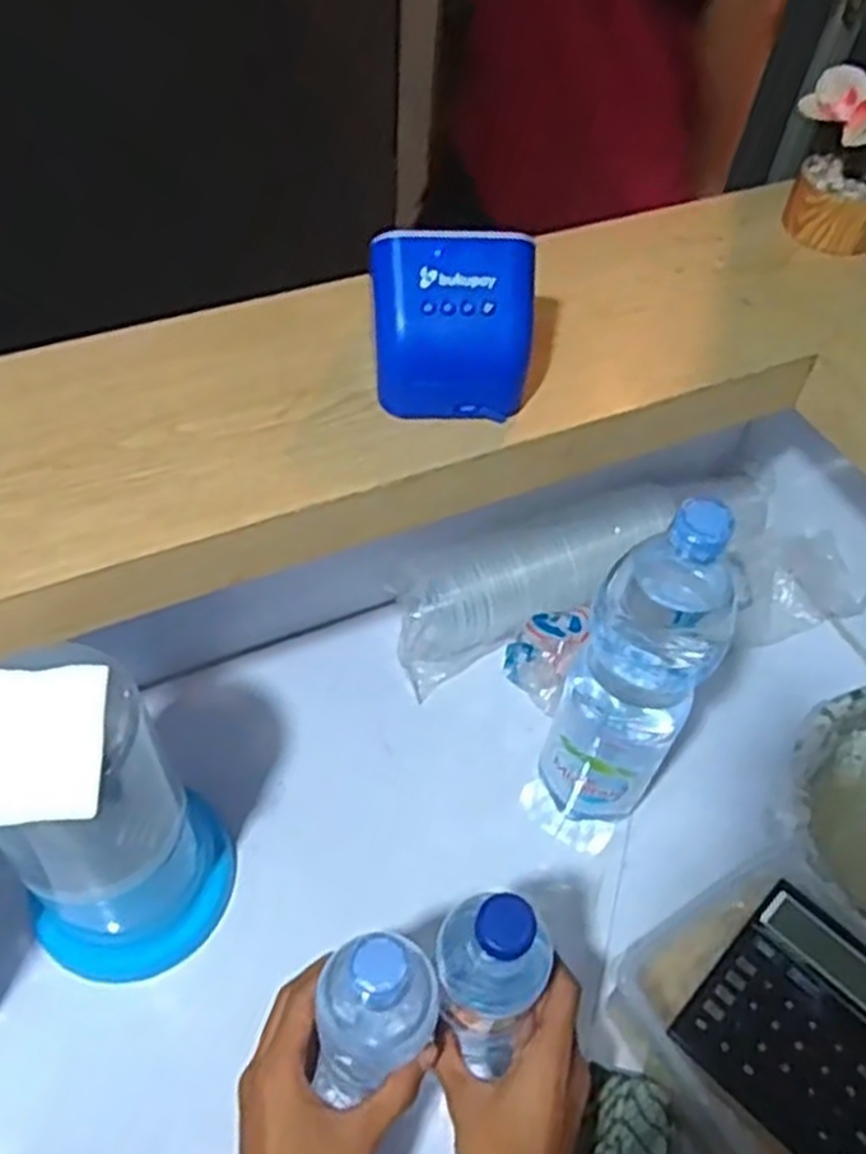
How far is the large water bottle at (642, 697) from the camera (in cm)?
61.4
